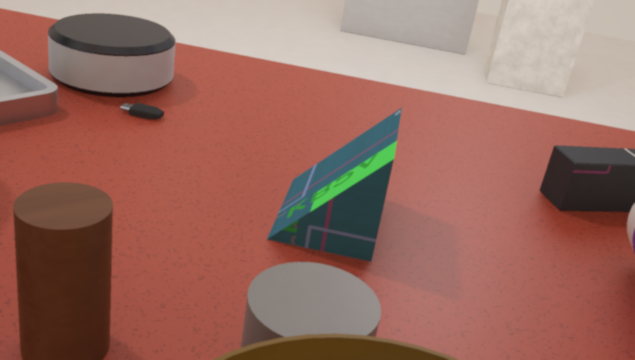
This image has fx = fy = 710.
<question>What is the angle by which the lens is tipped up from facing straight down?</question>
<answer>approx. 63 degrees</answer>
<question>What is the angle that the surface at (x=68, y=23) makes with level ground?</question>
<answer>approx. 0 degrees</answer>
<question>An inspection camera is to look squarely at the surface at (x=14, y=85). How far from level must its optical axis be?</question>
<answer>approx. 90 degrees</answer>
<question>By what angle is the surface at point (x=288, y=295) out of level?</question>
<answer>approx. 0 degrees</answer>
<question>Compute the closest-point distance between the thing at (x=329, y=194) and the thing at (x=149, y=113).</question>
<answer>approx. 10.4 cm</answer>
